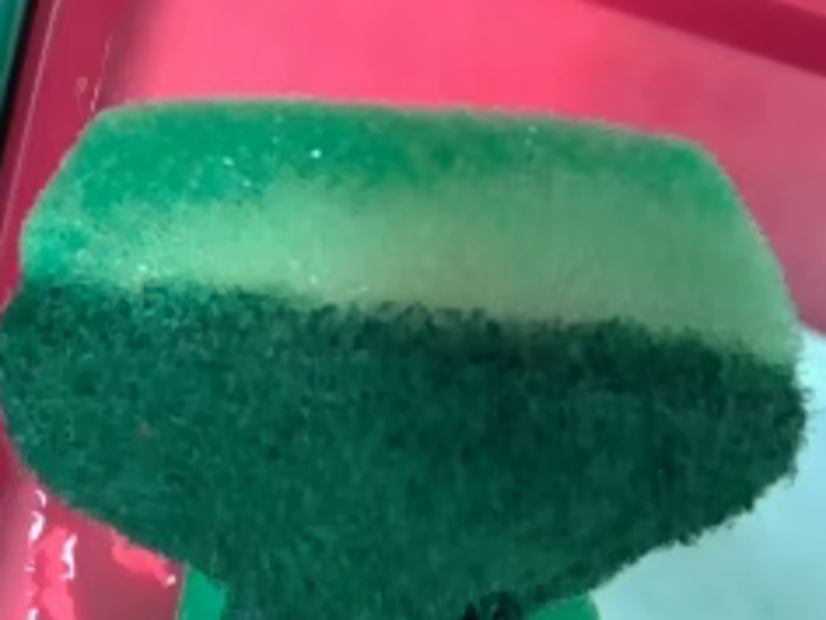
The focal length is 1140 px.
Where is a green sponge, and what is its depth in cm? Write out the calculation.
Position in the image: (400, 341)
Opposite edges: (45, 478), (790, 467)
Size in the image = √((790 − 45)² + (478 − 467)²) = 745 px
Real size ≈ 5.2 cm
Depth = focal length × real size ÷ size in the image = 1140 × 5.2 ÷ 745 = 8.0 cm
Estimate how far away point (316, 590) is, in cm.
7.8
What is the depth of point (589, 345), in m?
0.073
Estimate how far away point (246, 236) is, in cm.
7.5
